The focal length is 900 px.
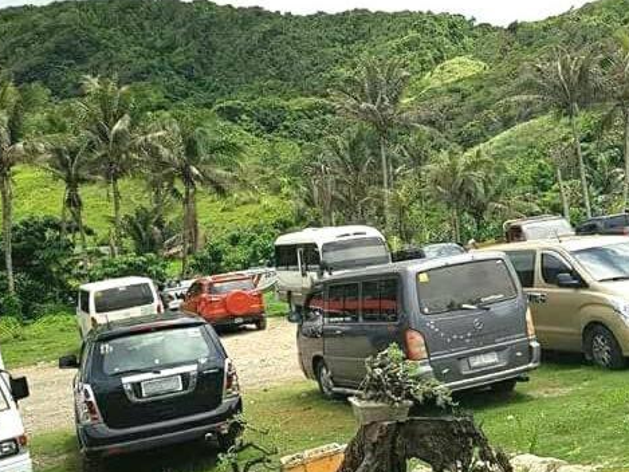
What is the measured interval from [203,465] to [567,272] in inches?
231

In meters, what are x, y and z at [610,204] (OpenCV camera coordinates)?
(18.68, -2.00, 55.43)

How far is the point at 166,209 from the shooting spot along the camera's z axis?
61.5 meters

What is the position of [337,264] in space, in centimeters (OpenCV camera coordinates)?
(69, 85, 2654)

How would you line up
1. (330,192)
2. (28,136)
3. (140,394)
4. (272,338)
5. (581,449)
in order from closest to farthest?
(581,449), (140,394), (272,338), (28,136), (330,192)

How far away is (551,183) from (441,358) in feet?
202

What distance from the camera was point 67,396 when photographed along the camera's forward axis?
1878cm

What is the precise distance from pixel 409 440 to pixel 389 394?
0.40 metres

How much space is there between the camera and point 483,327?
10.6m

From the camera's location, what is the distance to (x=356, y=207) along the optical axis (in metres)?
57.2

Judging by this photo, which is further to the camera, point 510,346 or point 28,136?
point 28,136

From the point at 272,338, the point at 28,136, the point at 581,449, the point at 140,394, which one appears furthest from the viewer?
the point at 28,136

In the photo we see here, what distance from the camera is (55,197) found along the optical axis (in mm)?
79453

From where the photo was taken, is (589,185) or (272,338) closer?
(272,338)

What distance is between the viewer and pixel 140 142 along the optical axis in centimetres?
4685

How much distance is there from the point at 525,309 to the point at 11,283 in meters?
33.9

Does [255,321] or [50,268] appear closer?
[255,321]

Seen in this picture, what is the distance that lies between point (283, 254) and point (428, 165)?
25823 millimetres

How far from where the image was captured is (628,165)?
42.8 metres

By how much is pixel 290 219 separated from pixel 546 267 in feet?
166

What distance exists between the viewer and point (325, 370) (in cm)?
1294

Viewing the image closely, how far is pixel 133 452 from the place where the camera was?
9.78 m

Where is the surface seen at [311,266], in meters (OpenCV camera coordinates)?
(-0.06, 0.93, 28.00)
